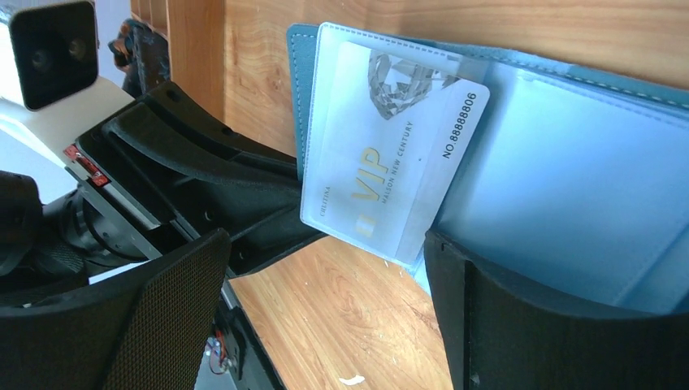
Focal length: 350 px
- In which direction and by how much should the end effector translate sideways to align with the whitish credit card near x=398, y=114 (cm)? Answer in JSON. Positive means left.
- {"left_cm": -2.6}
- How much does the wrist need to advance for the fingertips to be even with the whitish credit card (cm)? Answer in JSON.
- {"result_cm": 2.0}
